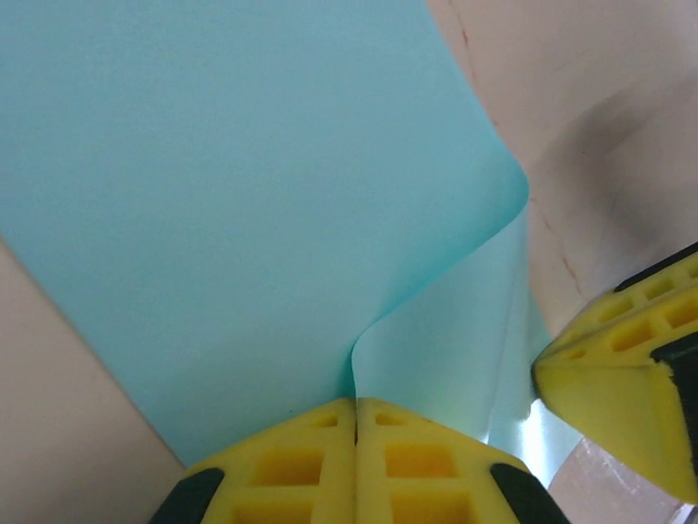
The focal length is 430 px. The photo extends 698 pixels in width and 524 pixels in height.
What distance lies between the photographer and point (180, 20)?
77mm

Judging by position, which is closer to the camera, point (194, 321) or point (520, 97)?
point (194, 321)

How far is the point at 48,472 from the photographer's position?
0.069m

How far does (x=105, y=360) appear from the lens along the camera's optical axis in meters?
0.072

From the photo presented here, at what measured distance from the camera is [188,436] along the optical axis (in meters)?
0.079

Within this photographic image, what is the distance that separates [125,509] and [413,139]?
3.77 inches

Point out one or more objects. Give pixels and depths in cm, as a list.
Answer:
- paper [218,187]: 8.1 cm

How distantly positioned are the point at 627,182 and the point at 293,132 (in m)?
0.126

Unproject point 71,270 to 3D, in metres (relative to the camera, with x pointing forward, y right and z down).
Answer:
(0.070, -0.046, 0.001)

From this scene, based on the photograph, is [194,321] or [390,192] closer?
[194,321]

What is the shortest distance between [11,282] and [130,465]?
0.120 feet

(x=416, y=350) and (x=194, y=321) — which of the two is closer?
(x=194, y=321)

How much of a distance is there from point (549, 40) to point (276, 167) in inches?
3.84

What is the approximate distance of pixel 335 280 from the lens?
0.094 m

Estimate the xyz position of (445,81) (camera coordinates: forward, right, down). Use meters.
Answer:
(0.108, 0.024, -0.046)

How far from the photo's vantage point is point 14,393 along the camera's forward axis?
2.61 inches

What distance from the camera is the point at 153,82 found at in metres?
0.075

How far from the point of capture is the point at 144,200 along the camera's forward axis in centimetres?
7.5
